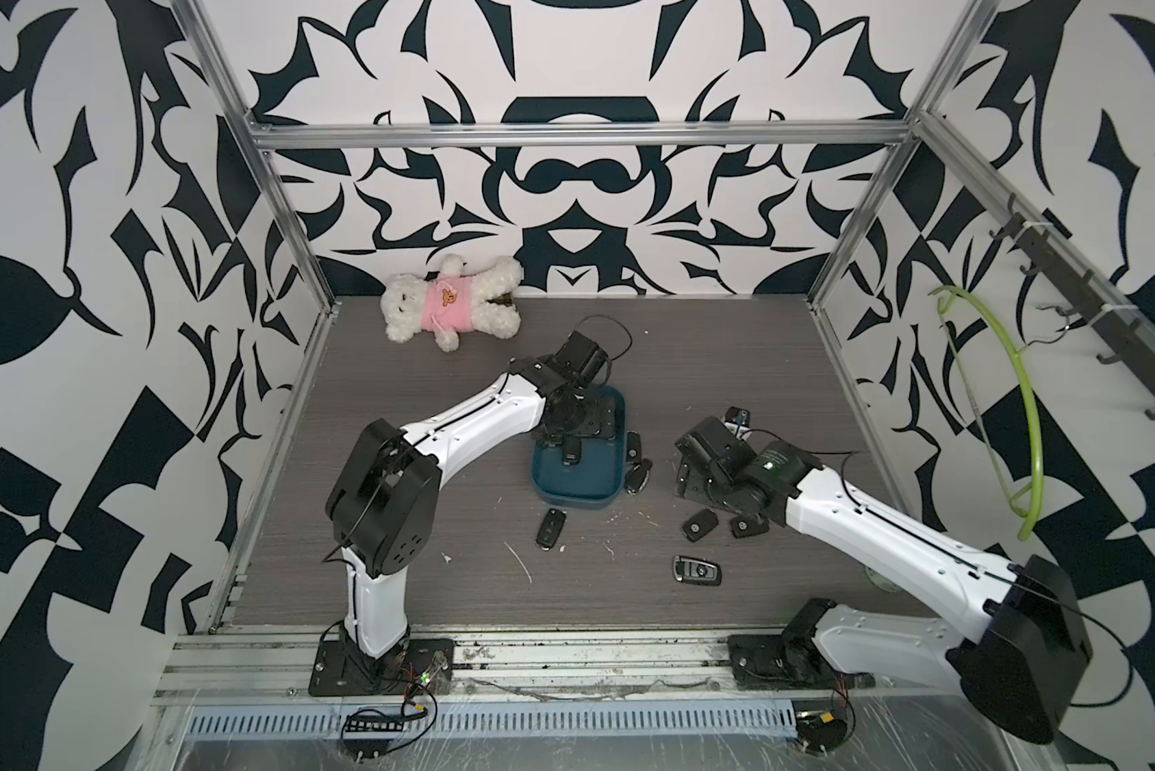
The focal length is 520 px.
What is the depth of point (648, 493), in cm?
92.9
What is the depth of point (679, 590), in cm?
82.5
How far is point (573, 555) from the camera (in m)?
0.859
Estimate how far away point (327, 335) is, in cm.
118.8
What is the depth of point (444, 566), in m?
0.850
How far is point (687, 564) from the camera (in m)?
0.832
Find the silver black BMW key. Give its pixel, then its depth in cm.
(687, 570), 82.8 cm
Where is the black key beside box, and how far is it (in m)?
(639, 473), 0.946 m
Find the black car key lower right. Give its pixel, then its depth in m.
(739, 526), 0.873 m
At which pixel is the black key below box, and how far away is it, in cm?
(550, 528), 86.8 cm
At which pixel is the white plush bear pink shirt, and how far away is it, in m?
(448, 305), 1.101 m
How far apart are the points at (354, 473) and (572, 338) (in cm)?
33.9
